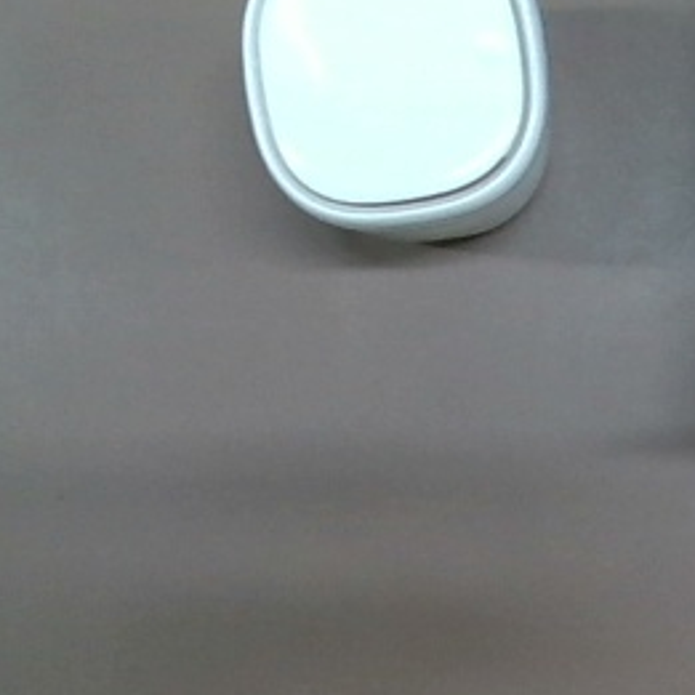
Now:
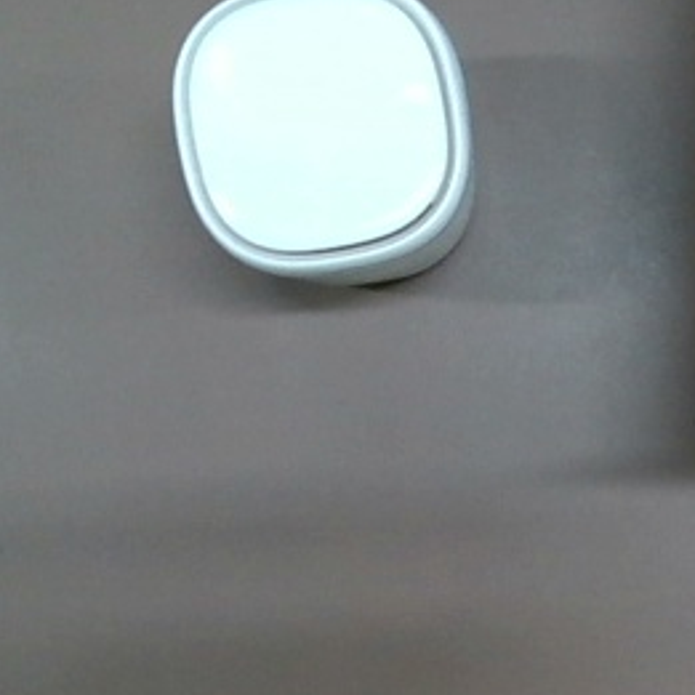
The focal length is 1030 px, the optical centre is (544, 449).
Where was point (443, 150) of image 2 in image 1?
[518, 103]
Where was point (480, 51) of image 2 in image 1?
[561, 1]
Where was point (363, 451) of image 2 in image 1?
[425, 412]
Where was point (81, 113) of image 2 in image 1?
[152, 58]
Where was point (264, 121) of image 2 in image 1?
[335, 66]
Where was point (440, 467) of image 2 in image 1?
[503, 432]
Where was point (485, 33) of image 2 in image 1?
out of view
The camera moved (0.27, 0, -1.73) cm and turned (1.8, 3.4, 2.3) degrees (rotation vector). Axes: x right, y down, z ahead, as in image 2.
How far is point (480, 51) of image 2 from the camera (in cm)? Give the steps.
Same point in image 1: (561, 1)
Lens distortion: small
Corrected for the turn = (561, 1) rotated by (-1.8, -3.4, -2.3) degrees = (483, 39)
Parallax in y = 39 - 51 = -12 px
Pixels from centre = 39 - 449 = -410 px
Depth = (focal length · move down - pixels from centre · move ahead) / parallax = (1030 · 0 - (-410) · (-1.73)) / (-12) = (0 - 709.3) / (-12) = -709.3 / (-12) = 59.1 cm
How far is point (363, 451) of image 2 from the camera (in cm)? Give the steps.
Same point in image 1: (425, 412)
Lens distortion: small
Corrected for the turn = (425, 412) rotated by (-1.8, -3.4, -2.3) degrees = (362, 450)
Parallax in x = 362 - 363 = -1 px, too small to triangulate
Estimated depth ≈ 61.2 cm
